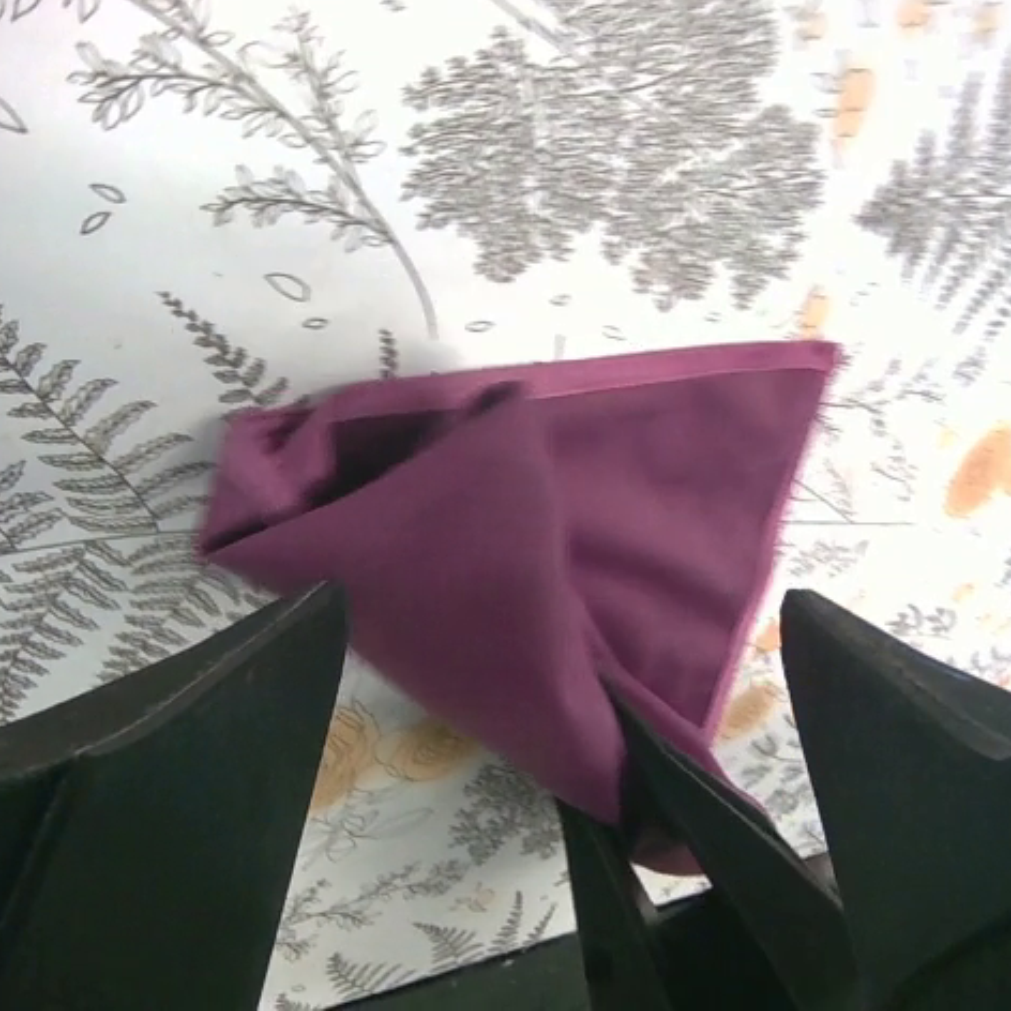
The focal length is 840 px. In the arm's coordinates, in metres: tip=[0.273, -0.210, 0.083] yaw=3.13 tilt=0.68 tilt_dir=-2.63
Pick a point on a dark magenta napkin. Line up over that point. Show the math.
Dark magenta napkin: at (538, 530)
Going straight down, the gripper lands at: (480, 532)
Error right in the picture ≈ 0.011 m
Error up in the picture ≈ -0.002 m
Picture right, in the arm's axes = (cos(yaw), sin(yaw)) = (cos(3.13), sin(3.13)) = (-1.000, 0.012)
Picture up, in the arm's axes = (-sin(yaw), cos(yaw)) = (-0.012, -1.000)
Move = error right * picture right + error up * picture up = 0.011 * (-1.000, 0.012) + (-0.002) * (-0.012, -1.000) = (-0.011, 0.002) m
Goal = tip + move = (0.273, -0.210) + (-0.011, 0.002) = (0.262, -0.208) m
Distance to move = sqrt((-0.011)^2 + 0.002^2) = 0.011 m
Lined up to begin with (within 0.02 m)? 0.011 < 0.02, so yes
